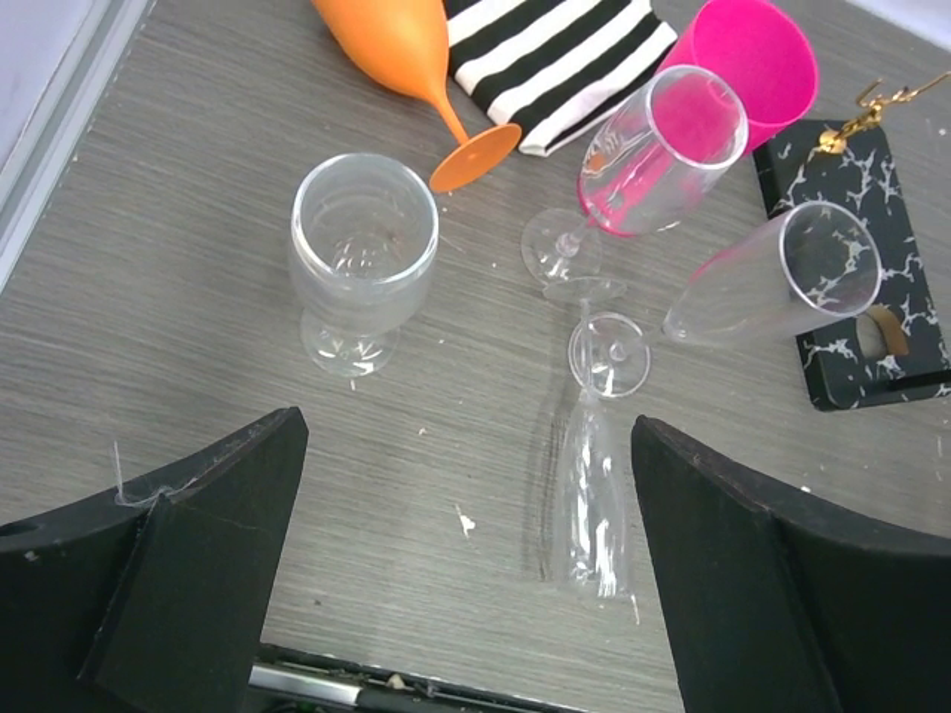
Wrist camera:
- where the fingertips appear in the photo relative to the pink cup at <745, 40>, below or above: Below.
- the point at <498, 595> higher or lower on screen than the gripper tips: Lower.
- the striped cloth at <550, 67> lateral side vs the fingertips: Right.
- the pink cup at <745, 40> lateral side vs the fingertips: Right.
